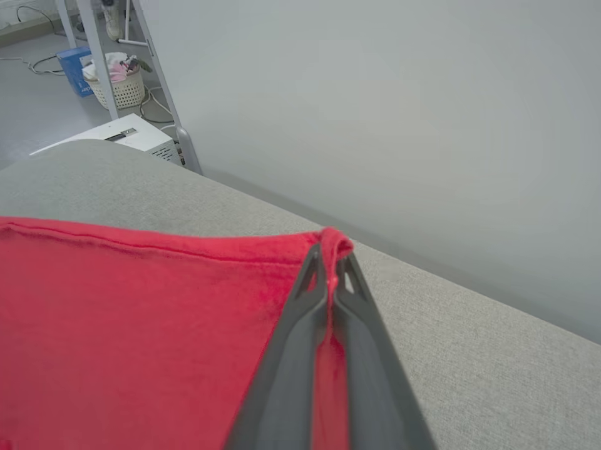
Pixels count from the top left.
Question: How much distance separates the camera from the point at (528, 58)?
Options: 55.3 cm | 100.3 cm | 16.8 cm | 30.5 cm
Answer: 30.5 cm

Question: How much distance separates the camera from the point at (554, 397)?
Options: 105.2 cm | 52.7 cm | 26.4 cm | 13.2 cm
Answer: 26.4 cm

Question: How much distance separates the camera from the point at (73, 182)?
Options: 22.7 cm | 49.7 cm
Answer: 49.7 cm

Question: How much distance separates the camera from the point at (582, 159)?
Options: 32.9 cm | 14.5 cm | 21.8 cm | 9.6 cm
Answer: 32.9 cm

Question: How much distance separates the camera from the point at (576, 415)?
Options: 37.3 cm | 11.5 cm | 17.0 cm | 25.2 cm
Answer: 25.2 cm

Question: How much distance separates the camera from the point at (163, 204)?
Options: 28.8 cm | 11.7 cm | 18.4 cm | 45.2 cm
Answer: 45.2 cm

